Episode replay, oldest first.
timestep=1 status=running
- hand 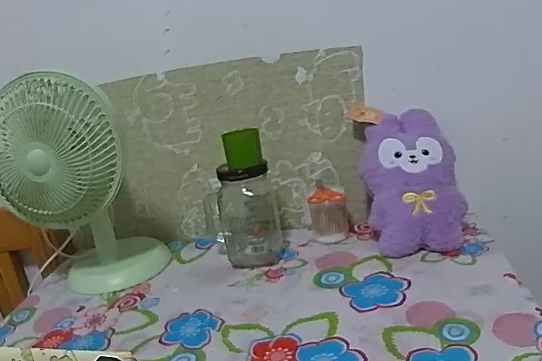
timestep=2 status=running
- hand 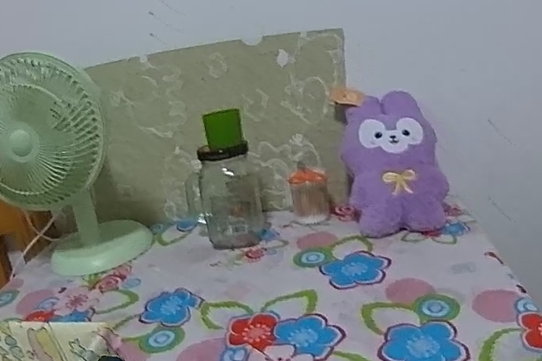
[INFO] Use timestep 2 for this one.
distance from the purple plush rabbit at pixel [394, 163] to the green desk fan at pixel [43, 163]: 46.9 cm
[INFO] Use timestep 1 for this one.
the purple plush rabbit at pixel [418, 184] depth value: 65.7 cm
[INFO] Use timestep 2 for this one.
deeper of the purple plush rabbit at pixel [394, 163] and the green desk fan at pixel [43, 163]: the purple plush rabbit
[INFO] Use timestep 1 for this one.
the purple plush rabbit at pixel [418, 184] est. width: 12.8 cm
